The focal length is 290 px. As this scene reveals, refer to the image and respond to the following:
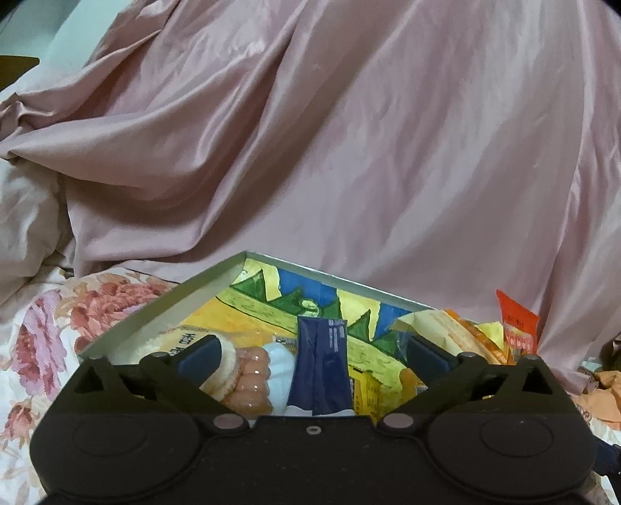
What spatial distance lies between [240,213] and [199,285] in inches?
7.27

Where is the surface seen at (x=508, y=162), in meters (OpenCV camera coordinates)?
(0.274, -0.149, 0.321)

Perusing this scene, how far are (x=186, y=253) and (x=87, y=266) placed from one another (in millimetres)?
141

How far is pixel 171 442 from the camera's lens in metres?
0.048

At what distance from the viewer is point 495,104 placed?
0.967ft

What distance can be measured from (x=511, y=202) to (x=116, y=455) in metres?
0.476

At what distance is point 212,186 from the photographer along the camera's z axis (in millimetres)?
346

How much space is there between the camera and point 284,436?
0.055 m

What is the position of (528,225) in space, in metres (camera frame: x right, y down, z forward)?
(0.341, -0.068, 0.366)

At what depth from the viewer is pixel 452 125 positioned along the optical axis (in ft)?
1.080

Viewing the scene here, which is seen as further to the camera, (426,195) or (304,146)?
(304,146)

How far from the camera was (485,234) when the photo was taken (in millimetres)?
377

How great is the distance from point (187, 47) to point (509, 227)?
1.833 feet

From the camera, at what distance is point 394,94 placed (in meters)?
0.377

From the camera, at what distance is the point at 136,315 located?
177 mm

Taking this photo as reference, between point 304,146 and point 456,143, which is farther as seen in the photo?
point 304,146

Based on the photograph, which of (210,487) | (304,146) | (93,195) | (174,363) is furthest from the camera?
(304,146)

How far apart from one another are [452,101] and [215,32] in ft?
1.186

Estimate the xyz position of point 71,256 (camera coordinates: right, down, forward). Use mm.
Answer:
(-324, -17, 288)

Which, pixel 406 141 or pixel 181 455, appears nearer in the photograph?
pixel 181 455

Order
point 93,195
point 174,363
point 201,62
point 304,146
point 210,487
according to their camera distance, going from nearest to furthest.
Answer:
1. point 210,487
2. point 174,363
3. point 93,195
4. point 201,62
5. point 304,146

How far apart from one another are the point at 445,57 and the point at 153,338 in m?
0.511

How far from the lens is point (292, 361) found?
7.97 inches
